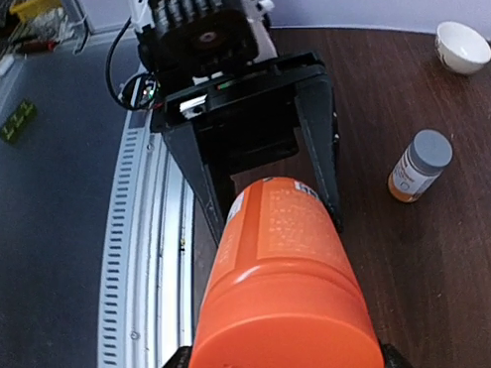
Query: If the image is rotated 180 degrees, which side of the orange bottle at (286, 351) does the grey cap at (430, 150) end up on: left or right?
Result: left
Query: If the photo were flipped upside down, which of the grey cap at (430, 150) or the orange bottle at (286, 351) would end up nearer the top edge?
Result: the orange bottle
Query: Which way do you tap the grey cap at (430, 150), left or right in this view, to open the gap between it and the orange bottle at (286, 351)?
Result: right
